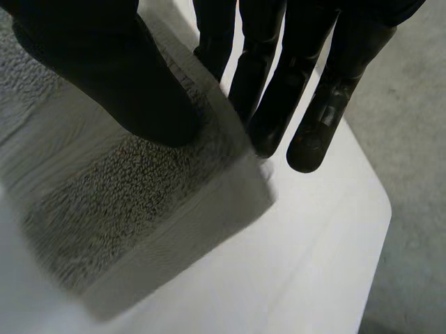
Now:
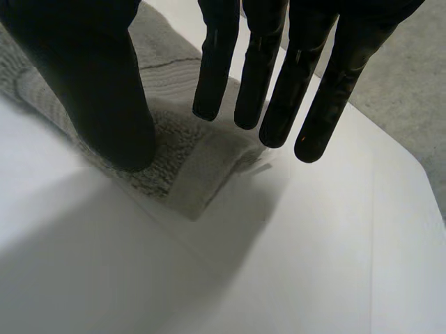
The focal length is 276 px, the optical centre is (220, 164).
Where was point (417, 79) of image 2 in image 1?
[417, 138]
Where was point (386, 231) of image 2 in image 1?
[318, 260]
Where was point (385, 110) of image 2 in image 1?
[381, 153]
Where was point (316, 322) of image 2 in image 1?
[236, 304]
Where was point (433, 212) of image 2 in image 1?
[373, 252]
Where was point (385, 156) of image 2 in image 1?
[357, 197]
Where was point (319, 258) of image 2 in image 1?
[256, 268]
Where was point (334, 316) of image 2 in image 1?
[250, 304]
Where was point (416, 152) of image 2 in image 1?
[392, 196]
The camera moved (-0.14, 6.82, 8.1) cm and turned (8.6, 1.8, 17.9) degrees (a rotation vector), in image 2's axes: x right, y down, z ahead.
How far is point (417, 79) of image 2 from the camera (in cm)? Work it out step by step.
In image 1: (417, 138)
Lens distortion: small
Corrected for the turn = (417, 138) rotated by (-8.6, -1.8, -17.9) degrees = (390, 123)
Parallax in y = 123 - 79 = 44 px
Pixels from centre = 123 - 164 = -41 px
Depth = (focal length * move down - pixels from centre * move ahead) / parallax = (276 * 6.82 - (-41) * 8.1) / 44 = (1882.32 - (-332.1)) / 44 = 2214.42 / 44 = 50.3 cm
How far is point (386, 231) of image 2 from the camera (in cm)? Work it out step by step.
In image 1: (318, 260)
Lens distortion: small
Corrected for the turn = (318, 260) rotated by (-8.6, -1.8, -17.9) degrees = (346, 271)
Parallax in x = 346 - 386 = -40 px
Pixels from centre = 346 - 220 = 126 px
Depth = (focal length * move right - pixels from centre * move ahead) / parallax = (276 * (-0.14) - 126 * 8.1) / (-40) = (-38.64 - 1020.6) / (-40) = -1059.24 / (-40) = 26.5 cm
